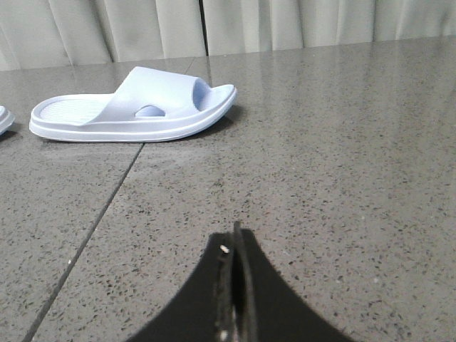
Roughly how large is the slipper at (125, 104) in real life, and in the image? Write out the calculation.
Real span ≈ 23.0 cm
Endpoints: (38, 104), (231, 104)
Span in pixels = 231 − 38 = 193 px
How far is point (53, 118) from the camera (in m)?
0.39
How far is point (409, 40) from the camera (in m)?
0.67
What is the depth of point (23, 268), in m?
0.22
